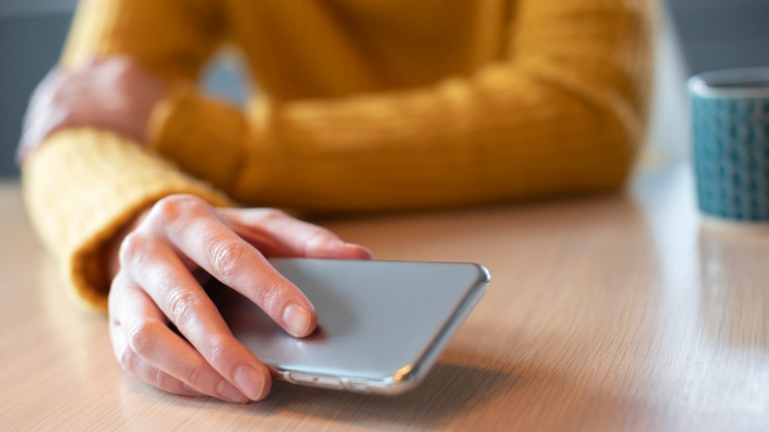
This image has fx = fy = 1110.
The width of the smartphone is 5.9 centimetres.
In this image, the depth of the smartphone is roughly 49.6 centimetres.
